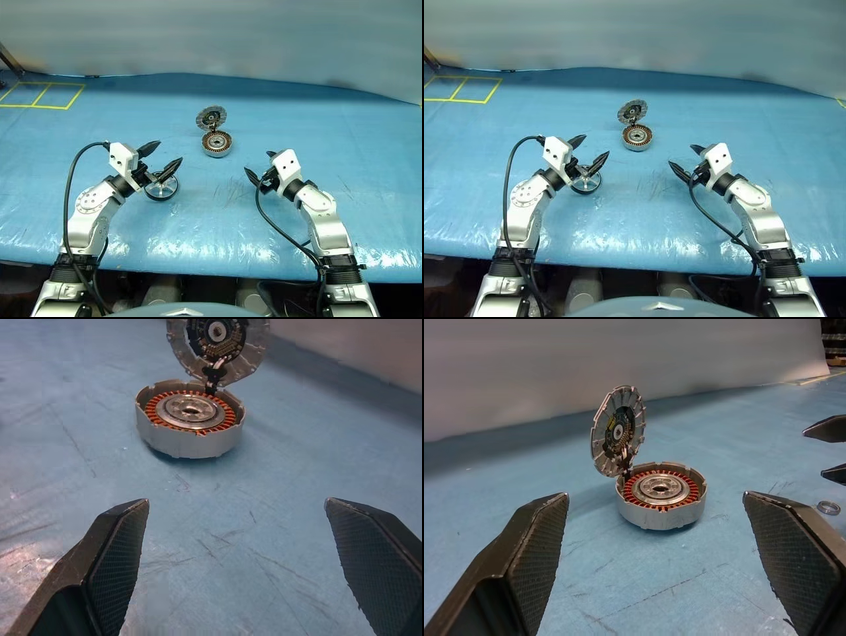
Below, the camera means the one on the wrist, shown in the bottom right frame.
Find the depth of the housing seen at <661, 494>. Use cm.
26.0 centimeters
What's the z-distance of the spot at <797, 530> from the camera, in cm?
7.3 centimeters
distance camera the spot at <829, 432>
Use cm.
25.8 centimeters
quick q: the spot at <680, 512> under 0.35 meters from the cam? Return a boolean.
true
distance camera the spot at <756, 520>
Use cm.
9.8 centimeters
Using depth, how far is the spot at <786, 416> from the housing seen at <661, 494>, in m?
0.458 meters
